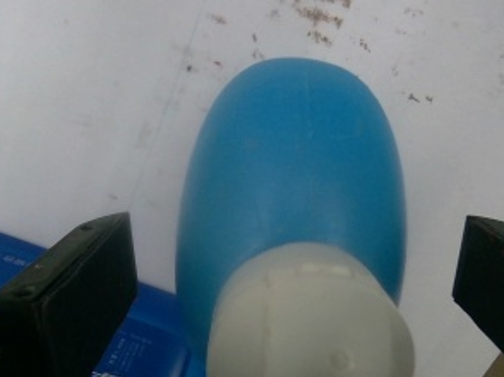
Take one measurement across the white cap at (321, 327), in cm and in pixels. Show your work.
Actual span ≈ 2.8 cm
Edge pixels: (211, 327), (405, 327)
Apparent span = 405 − 211 = 194 px
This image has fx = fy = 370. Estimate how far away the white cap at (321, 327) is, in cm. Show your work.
Depth = focal length × actual span ÷ apparent span = 370 × 2.8 ÷ 194 = 5.3 cm
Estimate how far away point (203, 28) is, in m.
0.22
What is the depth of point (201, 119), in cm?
23.1
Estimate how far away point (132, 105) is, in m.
0.23
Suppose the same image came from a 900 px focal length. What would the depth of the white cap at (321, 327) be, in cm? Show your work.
Depth = focal length × actual span ÷ apparent span = 900 × 2.8 ÷ 194 = 13.0 cm
